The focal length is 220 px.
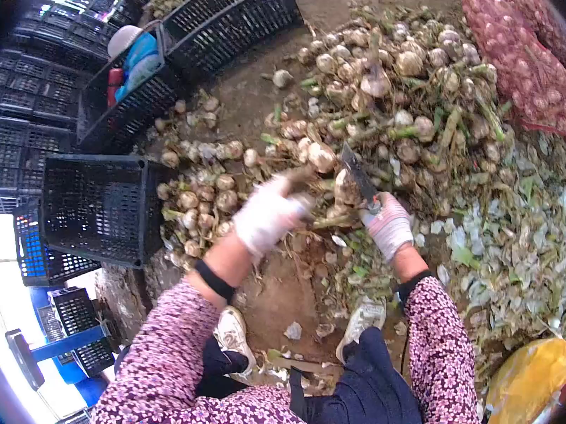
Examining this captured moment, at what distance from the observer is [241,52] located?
0.594 m

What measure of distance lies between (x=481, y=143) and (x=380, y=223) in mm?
384

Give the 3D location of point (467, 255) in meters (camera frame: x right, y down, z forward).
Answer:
(0.489, 0.120, 0.420)

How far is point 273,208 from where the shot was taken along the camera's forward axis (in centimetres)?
30.5

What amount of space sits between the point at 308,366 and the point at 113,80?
115.2cm

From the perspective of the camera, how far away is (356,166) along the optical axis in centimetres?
36.6

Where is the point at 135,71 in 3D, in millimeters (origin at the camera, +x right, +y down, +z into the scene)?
(-494, -456, 481)

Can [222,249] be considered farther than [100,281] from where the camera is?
No

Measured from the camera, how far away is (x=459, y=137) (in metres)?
0.303

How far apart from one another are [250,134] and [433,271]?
644 millimetres

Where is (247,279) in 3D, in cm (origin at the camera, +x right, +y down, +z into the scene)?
(-10.5, 19.9, 61.9)

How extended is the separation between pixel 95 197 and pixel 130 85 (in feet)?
1.417

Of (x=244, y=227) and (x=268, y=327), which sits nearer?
(x=244, y=227)

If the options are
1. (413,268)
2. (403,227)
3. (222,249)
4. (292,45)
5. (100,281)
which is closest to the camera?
(222,249)

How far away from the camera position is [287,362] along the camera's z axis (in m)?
0.575

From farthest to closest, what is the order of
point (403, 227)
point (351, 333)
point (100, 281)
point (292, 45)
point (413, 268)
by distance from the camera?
point (100, 281) → point (292, 45) → point (351, 333) → point (403, 227) → point (413, 268)

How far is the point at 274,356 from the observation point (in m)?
0.587

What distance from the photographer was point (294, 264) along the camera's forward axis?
0.569m

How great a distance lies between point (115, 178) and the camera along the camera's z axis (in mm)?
602

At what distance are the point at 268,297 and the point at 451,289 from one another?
1.690 ft

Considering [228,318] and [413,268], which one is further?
[228,318]

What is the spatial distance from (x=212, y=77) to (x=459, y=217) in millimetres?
886

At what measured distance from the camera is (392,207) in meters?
0.364
